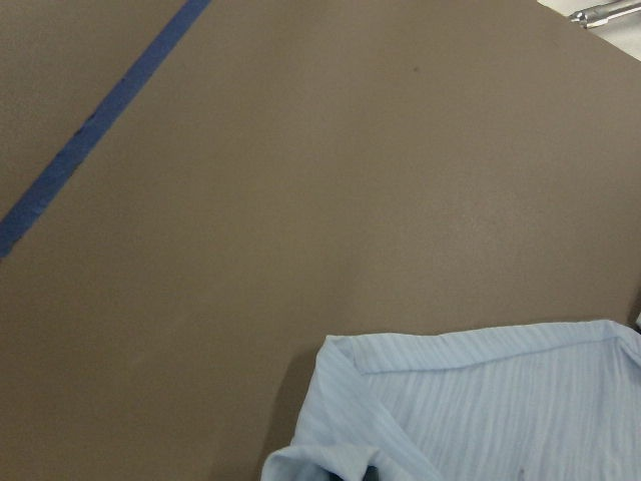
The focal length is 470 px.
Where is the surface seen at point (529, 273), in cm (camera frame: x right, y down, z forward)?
(10.5, 1.5, 23.5)

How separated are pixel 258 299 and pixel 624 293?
195 mm

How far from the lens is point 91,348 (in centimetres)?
16.9

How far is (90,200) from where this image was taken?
7.43 inches

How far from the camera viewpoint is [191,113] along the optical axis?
8.54 inches

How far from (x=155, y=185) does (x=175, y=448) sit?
0.105 metres

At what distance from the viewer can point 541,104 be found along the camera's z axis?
0.286 m

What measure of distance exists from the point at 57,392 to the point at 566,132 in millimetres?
294

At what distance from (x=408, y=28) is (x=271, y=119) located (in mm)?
114

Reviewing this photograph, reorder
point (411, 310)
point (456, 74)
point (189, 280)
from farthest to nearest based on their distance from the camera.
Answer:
1. point (456, 74)
2. point (411, 310)
3. point (189, 280)

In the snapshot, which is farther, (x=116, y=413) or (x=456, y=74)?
(x=456, y=74)

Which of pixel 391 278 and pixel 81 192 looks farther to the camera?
pixel 391 278

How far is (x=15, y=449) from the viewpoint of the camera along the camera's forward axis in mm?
152

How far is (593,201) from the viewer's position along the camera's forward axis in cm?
26.7

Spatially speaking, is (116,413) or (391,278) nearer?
(116,413)

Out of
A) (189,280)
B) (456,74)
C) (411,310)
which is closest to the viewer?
(189,280)

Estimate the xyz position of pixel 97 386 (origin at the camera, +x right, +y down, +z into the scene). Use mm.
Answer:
(-79, 51, 165)

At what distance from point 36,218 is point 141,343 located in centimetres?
6.4

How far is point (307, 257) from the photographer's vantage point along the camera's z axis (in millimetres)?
206

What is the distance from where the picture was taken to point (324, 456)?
0.538ft

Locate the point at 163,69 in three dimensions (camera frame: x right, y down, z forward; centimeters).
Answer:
(-7.5, -8.3, 22.2)

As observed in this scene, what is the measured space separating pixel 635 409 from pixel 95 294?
24.7cm

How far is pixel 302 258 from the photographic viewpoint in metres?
0.205
